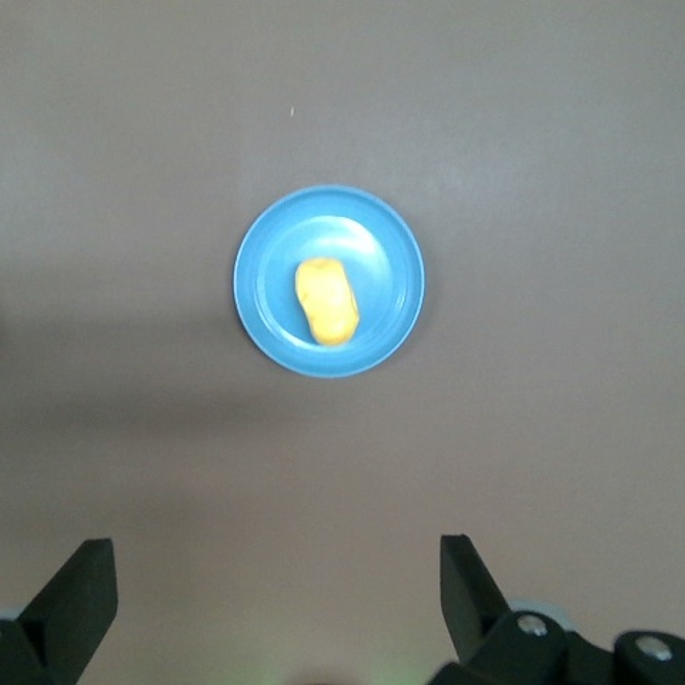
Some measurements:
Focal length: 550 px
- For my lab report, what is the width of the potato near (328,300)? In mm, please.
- About 53 mm.
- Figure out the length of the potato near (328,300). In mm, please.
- around 91 mm
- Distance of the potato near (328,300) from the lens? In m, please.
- Approximately 0.546 m.
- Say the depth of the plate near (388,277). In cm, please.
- I'd estimate 58.4 cm.
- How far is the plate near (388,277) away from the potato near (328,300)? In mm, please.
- That's roughly 79 mm.
